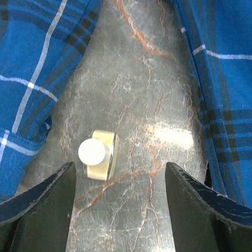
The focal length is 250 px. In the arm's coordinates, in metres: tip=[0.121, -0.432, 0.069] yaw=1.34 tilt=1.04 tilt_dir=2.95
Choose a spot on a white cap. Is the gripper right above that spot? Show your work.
White cap: pixel (98, 156)
Going straight down, the gripper lands at: (126, 170)
Error right in the picture ≈ -0.012 m
Error up in the picture ≈ 0.006 m
Picture right, in the arm's axes = (cos(yaw), sin(yaw)) = (cos(1.34), sin(1.34)) = (0.229, 0.973)
Picture up, in the arm's axes = (-sin(yaw), cos(yaw)) = (-0.973, 0.229)
Move = error right * picture right + error up * picture up = -0.012 * (0.229, 0.973) + 0.006 * (-0.973, 0.229) = (-0.009, -0.010) m
Target = tip + move = (0.121, -0.432) + (-0.009, -0.010) = (0.112, -0.442) m
Distance to move = sqrt((-0.009)^2 + (-0.010)^2) = 0.013 m
Lined up (within 0.02 m)? 0.013 < 0.02, so yes
